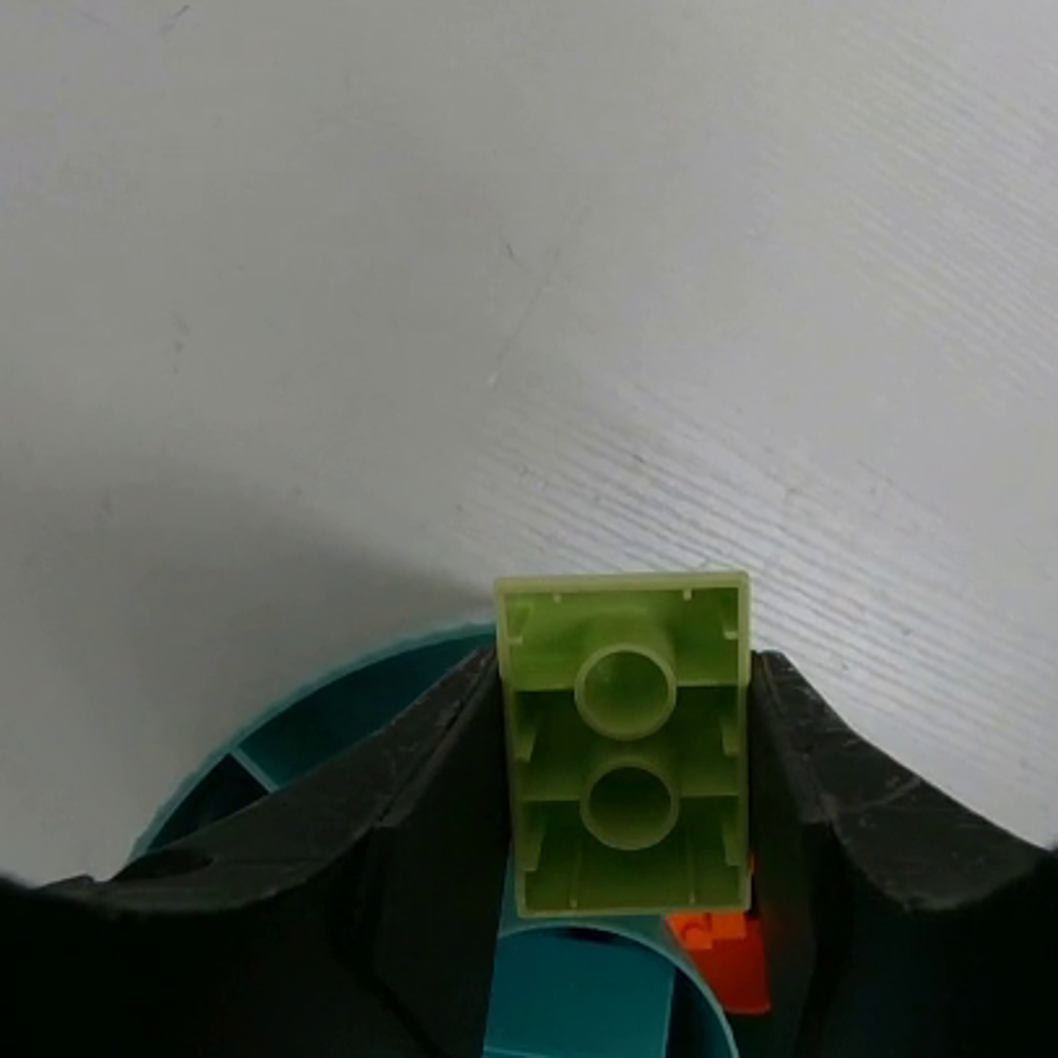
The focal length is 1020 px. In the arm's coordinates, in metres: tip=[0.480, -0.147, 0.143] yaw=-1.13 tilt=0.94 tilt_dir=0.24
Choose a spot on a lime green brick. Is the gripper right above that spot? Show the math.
Lime green brick: pixel (622, 669)
Going straight down, the gripper lands at: (627, 671)
Gap right in the picture: about -0.004 m
Gap up in the picture: about 0.002 m
Picture right, in the arm's axes = (cos(yaw), sin(yaw)) = (cos(-1.13), sin(-1.13)) = (0.427, -0.904)
Picture up, in the arm's axes = (-sin(yaw), cos(yaw)) = (0.904, 0.427)
Move = gap right * picture right + gap up * picture up = -0.004 * (0.427, -0.904) + 0.002 * (0.904, 0.427) = (0.000, 0.004) m
Target = tip + move = (0.480, -0.147) + (0.000, 0.004) = (0.480, -0.143) m
Distance to move = sqrt(0.000^2 + 0.004^2) = 0.004 m
Lined up (within 0.02 m)? 0.004 < 0.02, so yes
